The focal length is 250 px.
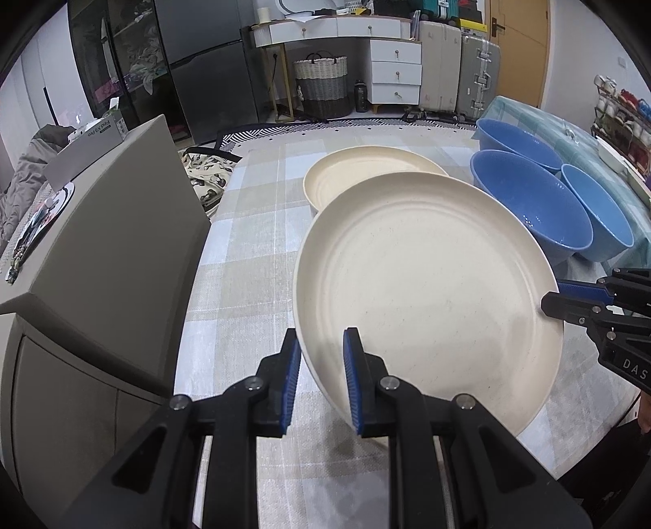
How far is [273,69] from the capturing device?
4.429 feet

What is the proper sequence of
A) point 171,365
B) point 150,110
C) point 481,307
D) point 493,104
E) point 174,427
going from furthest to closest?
point 150,110 > point 493,104 > point 171,365 > point 481,307 > point 174,427

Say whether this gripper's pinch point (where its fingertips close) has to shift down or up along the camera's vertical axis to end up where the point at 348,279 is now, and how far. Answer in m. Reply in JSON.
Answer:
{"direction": "up", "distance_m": 0.029}

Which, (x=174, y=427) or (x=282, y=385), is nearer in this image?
(x=174, y=427)

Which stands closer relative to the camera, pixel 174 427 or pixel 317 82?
pixel 174 427

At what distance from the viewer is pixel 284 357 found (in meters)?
0.095

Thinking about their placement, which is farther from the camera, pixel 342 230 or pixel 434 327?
pixel 342 230

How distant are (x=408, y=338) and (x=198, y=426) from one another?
0.395 feet

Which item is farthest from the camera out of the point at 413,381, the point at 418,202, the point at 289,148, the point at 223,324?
the point at 289,148

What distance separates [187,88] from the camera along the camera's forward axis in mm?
1094

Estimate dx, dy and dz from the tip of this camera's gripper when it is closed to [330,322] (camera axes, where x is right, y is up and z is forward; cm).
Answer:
(0.5, 0.5, 1.1)

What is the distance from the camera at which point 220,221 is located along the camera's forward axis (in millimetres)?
314

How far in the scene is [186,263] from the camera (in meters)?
0.456

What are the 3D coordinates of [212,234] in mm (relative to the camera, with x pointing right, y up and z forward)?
(-144, 46, 300)

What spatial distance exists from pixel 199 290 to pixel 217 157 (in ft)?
3.339

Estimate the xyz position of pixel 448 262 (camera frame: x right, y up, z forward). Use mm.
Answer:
(90, 5, 163)

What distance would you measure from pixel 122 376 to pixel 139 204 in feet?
0.857

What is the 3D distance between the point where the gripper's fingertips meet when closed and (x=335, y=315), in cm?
1.8

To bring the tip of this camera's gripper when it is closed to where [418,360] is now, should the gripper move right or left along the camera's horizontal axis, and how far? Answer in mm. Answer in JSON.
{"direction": "right", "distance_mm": 57}

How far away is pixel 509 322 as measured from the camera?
0.464 ft

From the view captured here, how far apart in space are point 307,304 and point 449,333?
0.301 feet

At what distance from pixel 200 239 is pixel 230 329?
400 millimetres

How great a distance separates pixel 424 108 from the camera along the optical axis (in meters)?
1.370

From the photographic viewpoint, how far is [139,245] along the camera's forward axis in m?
0.306

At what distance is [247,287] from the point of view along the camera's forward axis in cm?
24.6

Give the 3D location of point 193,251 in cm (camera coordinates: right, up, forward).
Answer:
(-28.4, 4.1, 49.4)

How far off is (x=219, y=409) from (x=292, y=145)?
0.471 m
